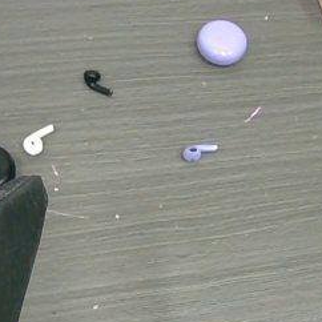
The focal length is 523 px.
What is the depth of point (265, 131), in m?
0.484
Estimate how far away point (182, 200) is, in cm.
44.0
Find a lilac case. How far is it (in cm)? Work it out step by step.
Location: (221, 41)
Endpoints: (196, 43), (246, 43)
Size in the image = 246 - 196 = 50 px
Physical size ≈ 4.9 cm
Depth = focal length · physical size / size in the image = 523 · 4.9 / 50 = 51.3 cm
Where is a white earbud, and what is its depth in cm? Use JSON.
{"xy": [38, 137], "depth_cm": 44.3}
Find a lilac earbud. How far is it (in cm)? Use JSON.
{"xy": [199, 152], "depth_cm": 45.3}
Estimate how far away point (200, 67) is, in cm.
51.0
